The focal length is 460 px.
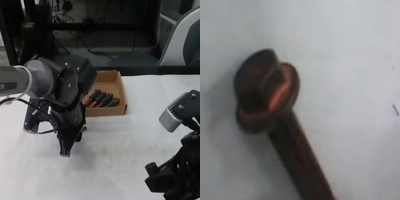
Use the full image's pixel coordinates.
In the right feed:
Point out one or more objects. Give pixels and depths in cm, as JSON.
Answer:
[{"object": "bolt", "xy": [300, 160], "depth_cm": 12.1}]

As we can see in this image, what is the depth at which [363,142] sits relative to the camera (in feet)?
0.46

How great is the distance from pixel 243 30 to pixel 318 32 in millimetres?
21

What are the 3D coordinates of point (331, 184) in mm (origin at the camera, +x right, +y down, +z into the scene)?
(10, 26, 141)

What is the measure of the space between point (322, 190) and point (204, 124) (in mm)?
37

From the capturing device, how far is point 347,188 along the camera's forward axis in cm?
14.3

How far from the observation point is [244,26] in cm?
11.8

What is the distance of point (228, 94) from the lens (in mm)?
121

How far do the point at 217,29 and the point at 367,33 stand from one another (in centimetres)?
4.4

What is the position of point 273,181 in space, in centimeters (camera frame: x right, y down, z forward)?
(-0.8, 2.4, 13.3)

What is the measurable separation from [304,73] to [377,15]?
27mm

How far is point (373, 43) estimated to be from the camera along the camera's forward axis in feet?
0.44

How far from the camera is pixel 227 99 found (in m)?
0.12

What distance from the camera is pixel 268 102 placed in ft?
0.35

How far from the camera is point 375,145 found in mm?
143
